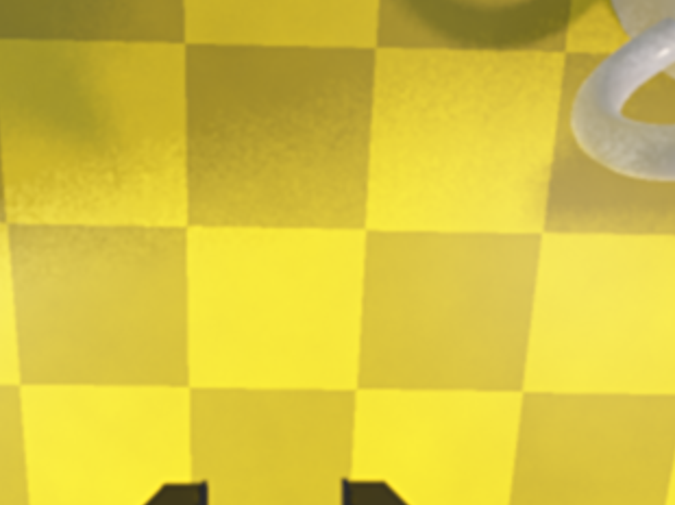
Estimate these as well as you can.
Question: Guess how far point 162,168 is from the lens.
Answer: 0.210m

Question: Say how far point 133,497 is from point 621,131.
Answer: 0.181m

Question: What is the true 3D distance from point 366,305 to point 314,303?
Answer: 0.015m

